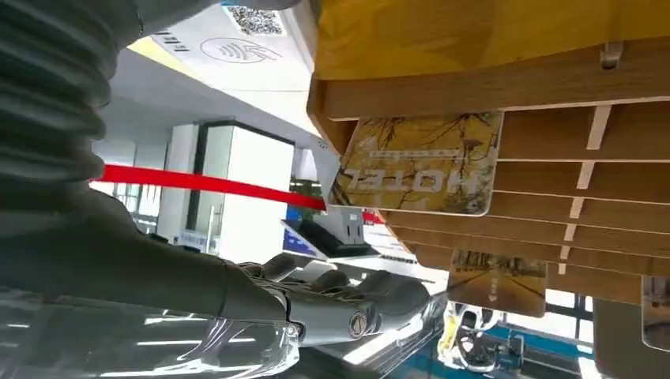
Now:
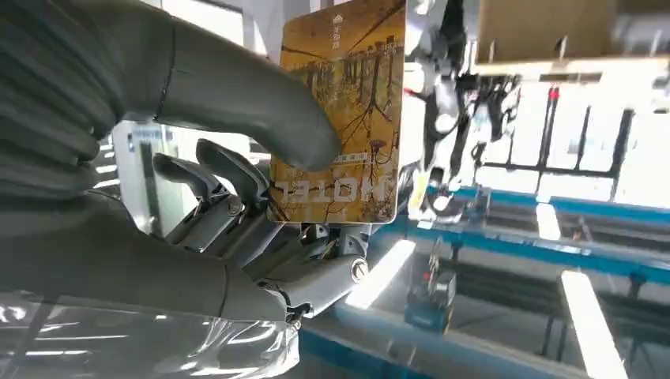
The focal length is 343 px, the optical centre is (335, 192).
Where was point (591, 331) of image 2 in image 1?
out of view
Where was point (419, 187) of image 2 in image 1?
[449, 330]
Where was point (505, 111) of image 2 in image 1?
hidden
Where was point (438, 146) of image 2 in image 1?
hidden
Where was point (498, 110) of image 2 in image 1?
hidden
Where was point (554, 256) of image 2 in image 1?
out of view
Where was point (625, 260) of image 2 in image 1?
out of view
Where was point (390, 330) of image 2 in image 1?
out of view
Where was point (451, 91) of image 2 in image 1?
hidden
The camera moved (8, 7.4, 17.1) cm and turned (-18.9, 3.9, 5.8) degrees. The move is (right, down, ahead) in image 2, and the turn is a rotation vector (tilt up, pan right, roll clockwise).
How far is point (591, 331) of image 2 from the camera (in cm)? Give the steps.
In image 1: out of view, so can't triangulate
Depth by eye: about 234.0 cm
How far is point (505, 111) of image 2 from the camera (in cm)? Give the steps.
In image 1: hidden, so can't triangulate
Depth by eye: about 371.8 cm
